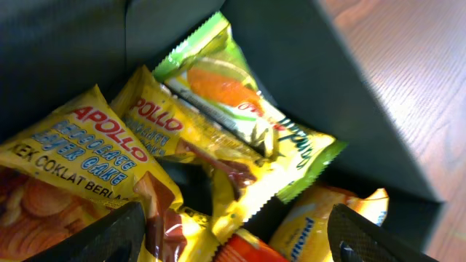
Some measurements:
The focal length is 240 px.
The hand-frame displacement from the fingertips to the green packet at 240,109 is 0.00 metres right, 0.02 metres up and 0.06 metres forward.
